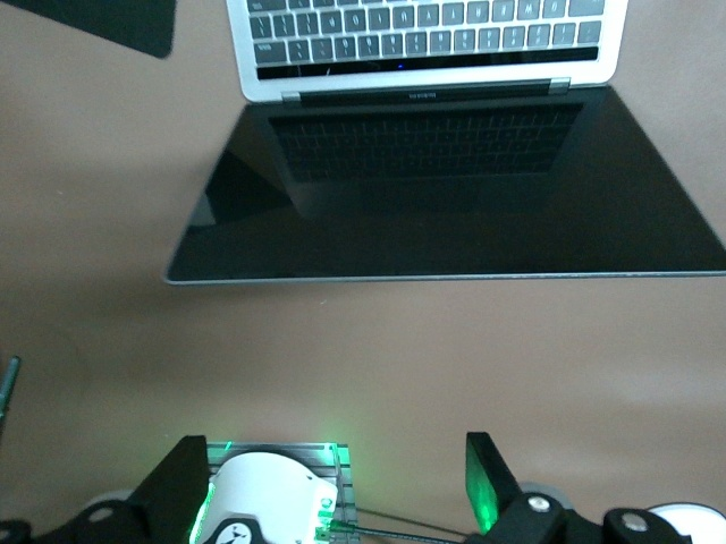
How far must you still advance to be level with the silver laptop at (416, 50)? 20.6 cm
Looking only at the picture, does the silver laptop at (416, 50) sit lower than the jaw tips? no
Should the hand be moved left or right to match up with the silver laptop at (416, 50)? right
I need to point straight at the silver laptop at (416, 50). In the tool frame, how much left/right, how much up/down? right by 5.0 cm, up by 22.6 cm
